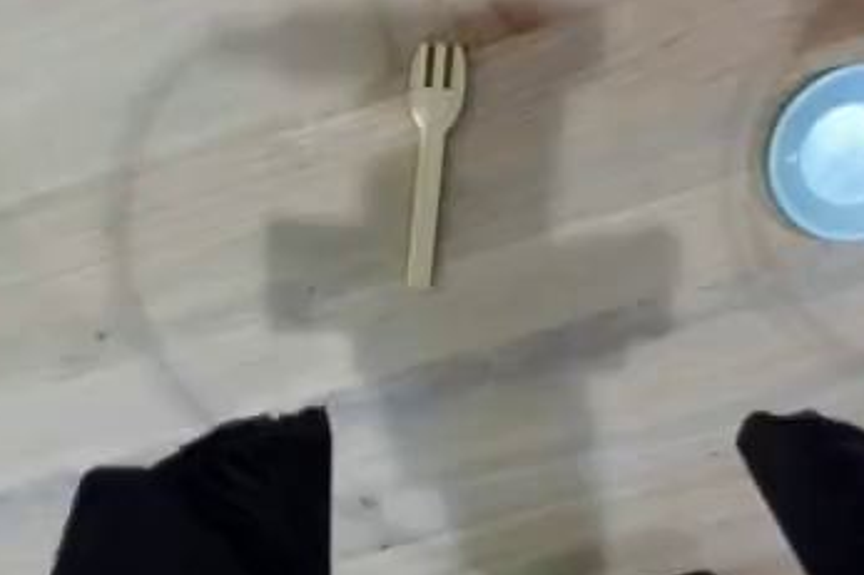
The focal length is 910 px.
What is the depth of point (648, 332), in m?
0.446
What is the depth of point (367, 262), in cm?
44.4
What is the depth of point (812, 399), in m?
0.451
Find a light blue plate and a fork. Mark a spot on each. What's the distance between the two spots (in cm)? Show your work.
Light blue plate: pixel (862, 135), depth: about 41.5 cm
Fork: pixel (441, 58), depth: about 41.6 cm
Offset in the image plane: about 19.6 cm
Depth offset = 41.6 - 41.5 = 0.1 cm
Total distance = sqrt(offset in the image plane^2 + depth offset^2) = sqrt(19.6^2 + 0.1^2) = 19.6 cm
